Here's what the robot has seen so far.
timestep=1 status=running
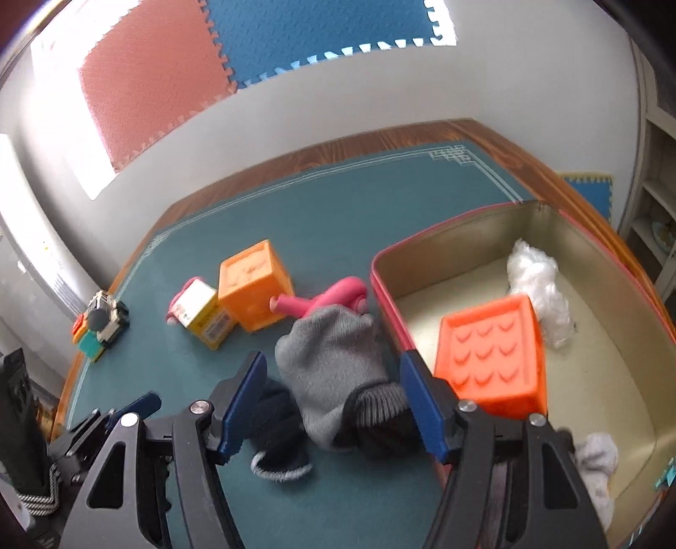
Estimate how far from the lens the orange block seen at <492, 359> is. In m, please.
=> 0.100
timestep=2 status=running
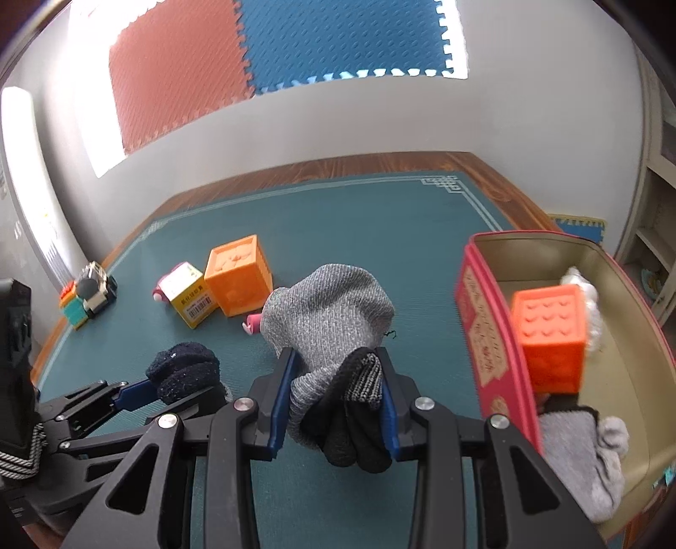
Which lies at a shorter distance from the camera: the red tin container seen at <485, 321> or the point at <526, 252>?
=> red tin container seen at <485, 321>
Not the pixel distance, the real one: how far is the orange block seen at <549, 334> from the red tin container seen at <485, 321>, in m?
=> 0.050
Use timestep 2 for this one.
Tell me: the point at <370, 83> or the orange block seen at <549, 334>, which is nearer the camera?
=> orange block seen at <549, 334>
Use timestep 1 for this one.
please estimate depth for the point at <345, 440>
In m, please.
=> 0.124
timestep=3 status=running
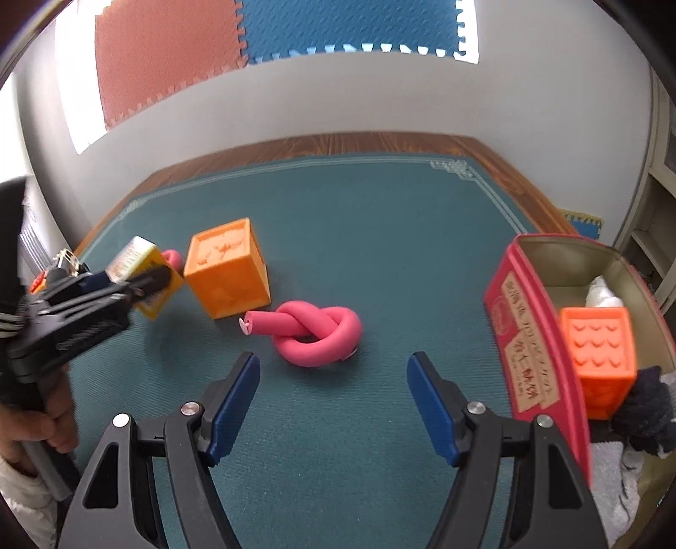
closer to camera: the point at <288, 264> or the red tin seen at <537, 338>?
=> red tin seen at <537, 338>
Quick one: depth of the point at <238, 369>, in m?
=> 0.092
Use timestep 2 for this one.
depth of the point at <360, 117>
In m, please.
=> 0.573
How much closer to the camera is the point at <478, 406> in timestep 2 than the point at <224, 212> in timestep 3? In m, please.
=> 0.183
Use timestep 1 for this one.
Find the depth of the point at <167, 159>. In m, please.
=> 0.626
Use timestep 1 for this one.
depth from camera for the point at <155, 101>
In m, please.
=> 0.489
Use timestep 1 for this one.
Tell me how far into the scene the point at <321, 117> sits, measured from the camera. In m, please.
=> 0.562
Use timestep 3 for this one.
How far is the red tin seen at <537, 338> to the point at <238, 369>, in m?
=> 0.154
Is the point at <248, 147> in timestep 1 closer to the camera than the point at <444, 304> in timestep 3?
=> no
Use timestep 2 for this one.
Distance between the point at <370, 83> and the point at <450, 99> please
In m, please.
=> 0.214
